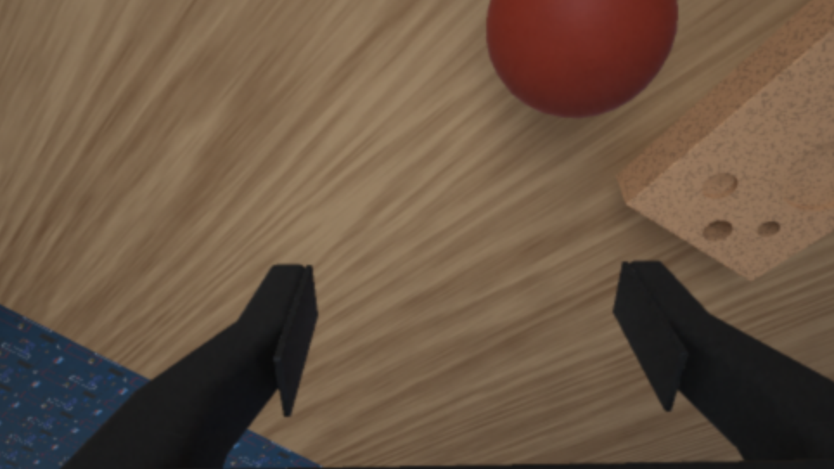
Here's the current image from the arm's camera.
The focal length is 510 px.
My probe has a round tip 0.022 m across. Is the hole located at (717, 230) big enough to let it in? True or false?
false

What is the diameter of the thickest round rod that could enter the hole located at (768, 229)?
approximately 0.010 m

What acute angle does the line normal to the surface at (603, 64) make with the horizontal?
approximately 82°

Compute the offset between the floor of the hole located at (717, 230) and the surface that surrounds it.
approximately 0.011 m

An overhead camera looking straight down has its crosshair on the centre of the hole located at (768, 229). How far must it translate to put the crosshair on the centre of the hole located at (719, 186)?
approximately 0.038 m

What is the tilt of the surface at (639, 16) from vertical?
approximately 55°

